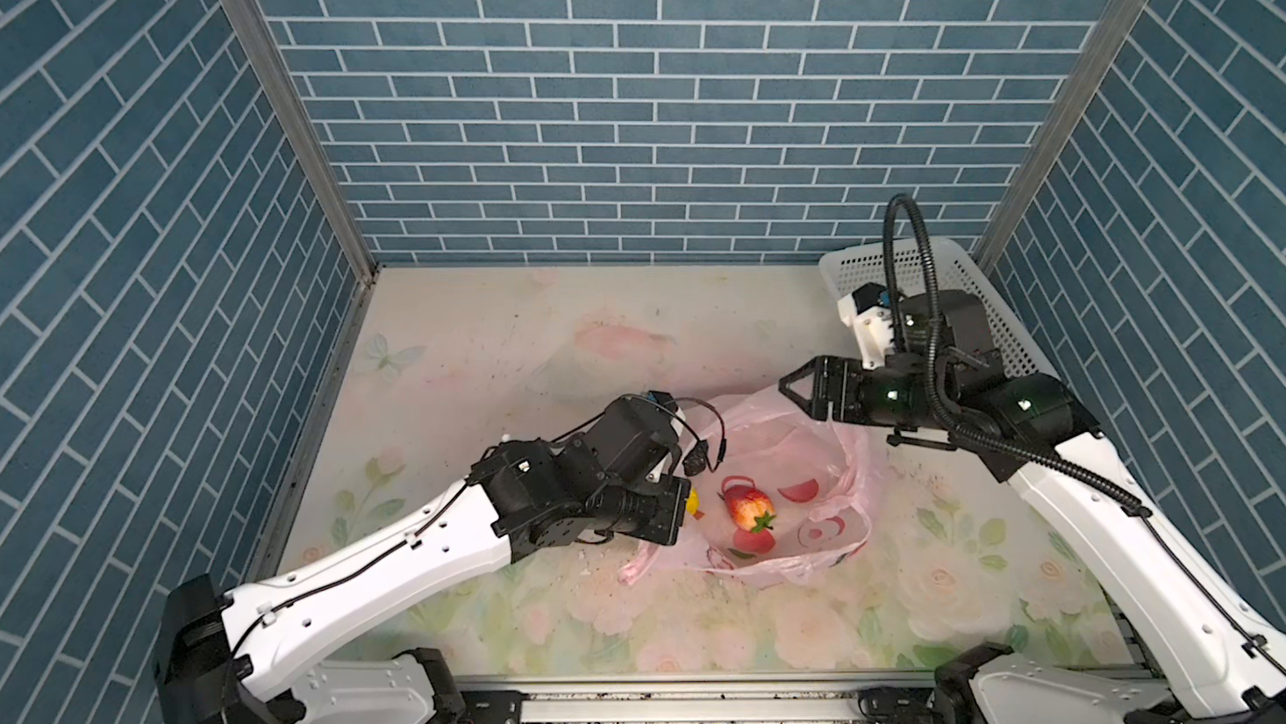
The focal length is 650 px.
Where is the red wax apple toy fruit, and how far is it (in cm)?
(750, 509), 88.2 cm
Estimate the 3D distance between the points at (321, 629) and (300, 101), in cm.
86.5
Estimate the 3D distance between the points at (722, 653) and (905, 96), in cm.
85.3
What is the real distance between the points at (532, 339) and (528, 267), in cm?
21.5
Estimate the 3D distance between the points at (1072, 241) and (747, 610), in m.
0.755
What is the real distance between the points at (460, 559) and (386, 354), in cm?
72.3
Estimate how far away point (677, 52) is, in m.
0.950
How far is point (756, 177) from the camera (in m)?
1.127
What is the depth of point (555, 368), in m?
1.098
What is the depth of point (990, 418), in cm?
50.5
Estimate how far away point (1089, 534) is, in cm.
46.2
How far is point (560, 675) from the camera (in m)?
0.800
